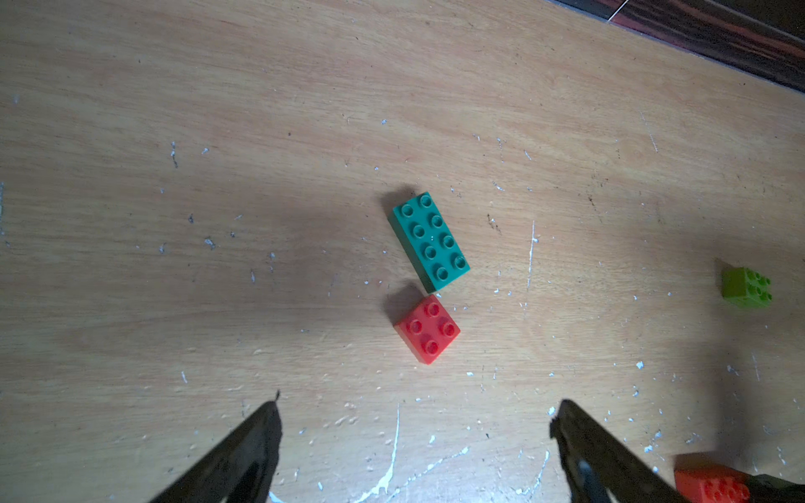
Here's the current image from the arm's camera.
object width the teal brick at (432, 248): 35 mm.
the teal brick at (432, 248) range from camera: 203 mm.
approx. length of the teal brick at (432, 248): 63 mm.
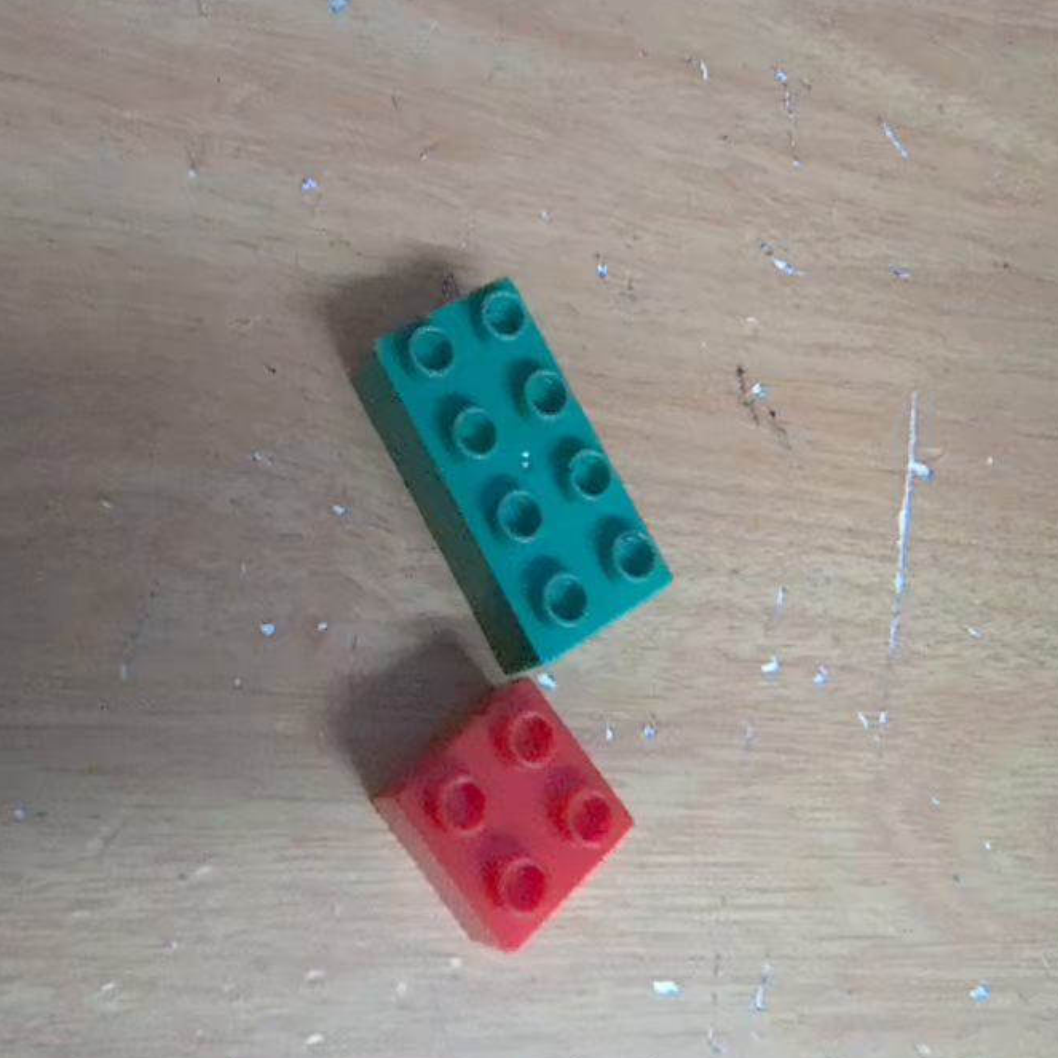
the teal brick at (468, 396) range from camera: 202 mm.
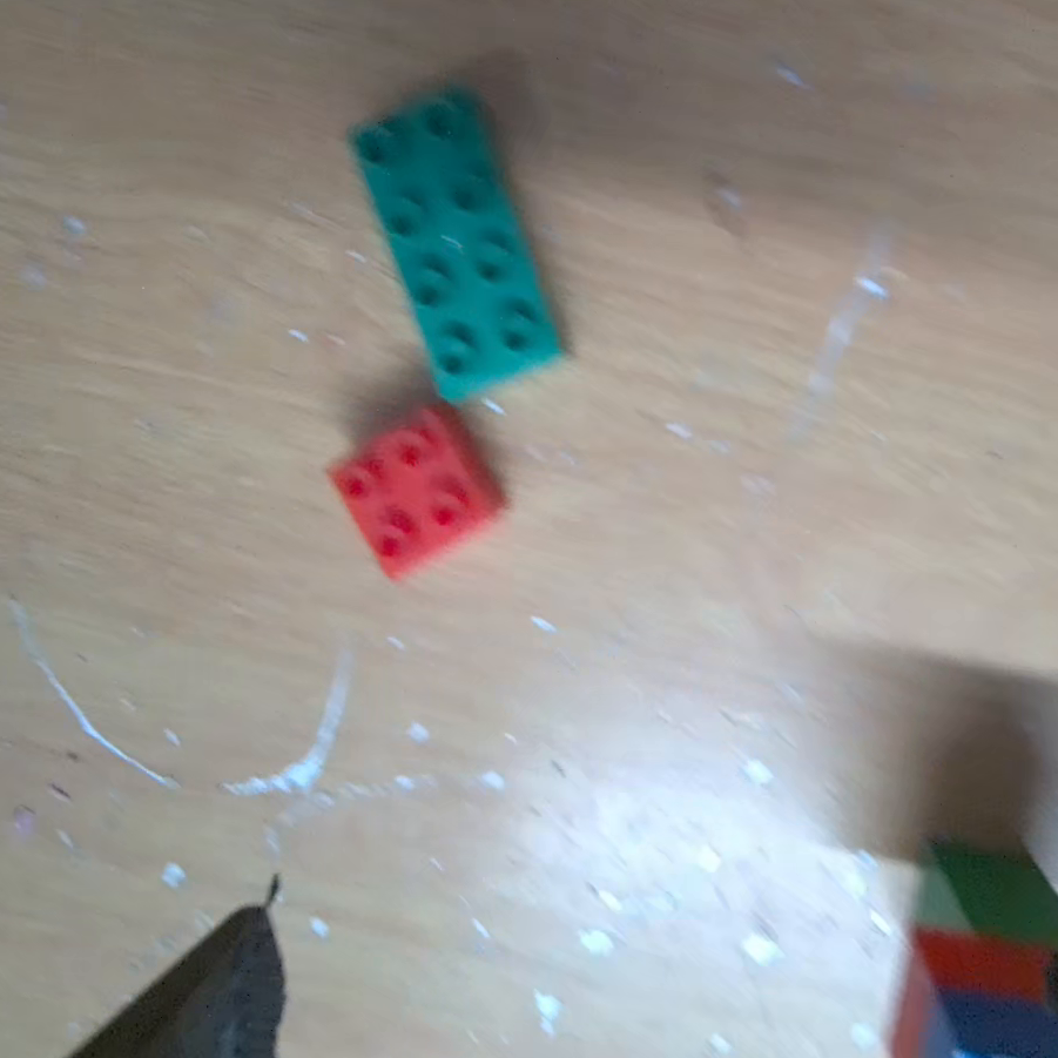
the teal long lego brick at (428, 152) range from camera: 189 mm.
